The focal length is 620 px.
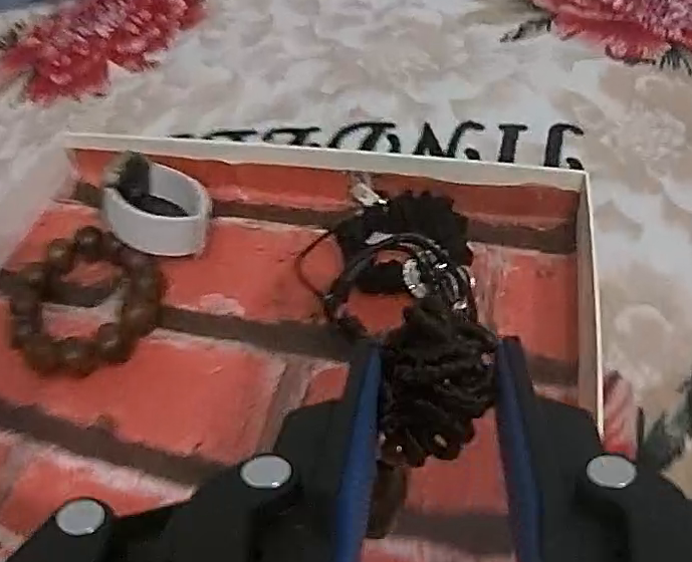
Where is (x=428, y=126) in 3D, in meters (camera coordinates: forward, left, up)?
(0.384, -0.052, 0.098)

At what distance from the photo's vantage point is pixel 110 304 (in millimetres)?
309

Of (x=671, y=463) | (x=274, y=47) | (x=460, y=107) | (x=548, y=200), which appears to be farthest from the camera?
(x=274, y=47)

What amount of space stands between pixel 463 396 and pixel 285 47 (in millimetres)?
437

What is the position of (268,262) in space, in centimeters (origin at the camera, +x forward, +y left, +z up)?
(31.9, 4.0, 0.9)

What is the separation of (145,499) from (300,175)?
193 mm

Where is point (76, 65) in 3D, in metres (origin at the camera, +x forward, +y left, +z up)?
(0.527, 0.264, 0.194)

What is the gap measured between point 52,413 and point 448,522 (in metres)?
0.182

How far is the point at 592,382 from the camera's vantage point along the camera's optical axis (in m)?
0.217

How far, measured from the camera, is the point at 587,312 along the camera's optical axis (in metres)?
0.251

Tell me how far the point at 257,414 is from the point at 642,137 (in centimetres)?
28.4

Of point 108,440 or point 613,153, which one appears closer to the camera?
point 108,440

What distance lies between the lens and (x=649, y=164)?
0.336 m

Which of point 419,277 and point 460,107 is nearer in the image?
point 419,277

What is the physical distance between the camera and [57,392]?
27.3cm

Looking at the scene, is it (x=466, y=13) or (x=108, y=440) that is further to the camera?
(x=466, y=13)

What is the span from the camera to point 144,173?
1.127ft

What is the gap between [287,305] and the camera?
0.976 ft

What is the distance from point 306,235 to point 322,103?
0.436 ft

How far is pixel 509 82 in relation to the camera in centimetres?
40.6

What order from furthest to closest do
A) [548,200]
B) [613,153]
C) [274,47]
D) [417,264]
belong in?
[274,47] > [613,153] > [548,200] > [417,264]

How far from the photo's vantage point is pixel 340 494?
7.9 cm

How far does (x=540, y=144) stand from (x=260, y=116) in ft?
0.630
